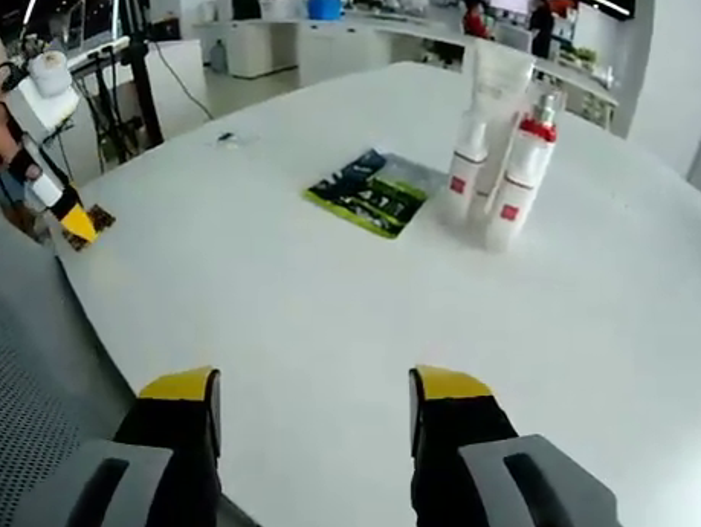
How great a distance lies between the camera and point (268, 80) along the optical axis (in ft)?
10.205

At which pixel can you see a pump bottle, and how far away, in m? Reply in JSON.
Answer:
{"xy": [524, 184], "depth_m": 0.242}

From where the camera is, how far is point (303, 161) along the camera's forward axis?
1.330ft

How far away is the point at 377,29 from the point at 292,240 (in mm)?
2669

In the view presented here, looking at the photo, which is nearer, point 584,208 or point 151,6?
point 584,208

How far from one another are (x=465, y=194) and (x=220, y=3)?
13.941ft

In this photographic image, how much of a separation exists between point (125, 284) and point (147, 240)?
60 mm

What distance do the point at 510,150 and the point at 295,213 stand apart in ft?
0.728

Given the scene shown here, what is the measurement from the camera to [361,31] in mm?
2196

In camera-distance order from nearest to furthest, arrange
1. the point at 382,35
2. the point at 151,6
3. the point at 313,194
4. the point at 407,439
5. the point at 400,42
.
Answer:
the point at 407,439 → the point at 313,194 → the point at 382,35 → the point at 400,42 → the point at 151,6

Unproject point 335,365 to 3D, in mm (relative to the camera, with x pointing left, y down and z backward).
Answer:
(9, 71, -217)

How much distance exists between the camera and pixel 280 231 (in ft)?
1.013

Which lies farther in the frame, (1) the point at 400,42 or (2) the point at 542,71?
(1) the point at 400,42

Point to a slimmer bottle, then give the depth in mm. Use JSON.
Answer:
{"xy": [468, 168], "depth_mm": 272}

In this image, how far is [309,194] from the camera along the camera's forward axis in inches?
13.78

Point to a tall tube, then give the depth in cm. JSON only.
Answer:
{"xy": [498, 77], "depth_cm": 23.6}

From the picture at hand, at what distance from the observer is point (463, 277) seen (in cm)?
28.3

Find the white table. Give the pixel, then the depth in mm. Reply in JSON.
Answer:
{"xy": [327, 298], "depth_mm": 257}

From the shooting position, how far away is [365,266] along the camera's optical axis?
0.285 metres

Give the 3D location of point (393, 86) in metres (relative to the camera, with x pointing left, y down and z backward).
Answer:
(-0.114, -0.426, -0.699)

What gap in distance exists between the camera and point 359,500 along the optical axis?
154mm
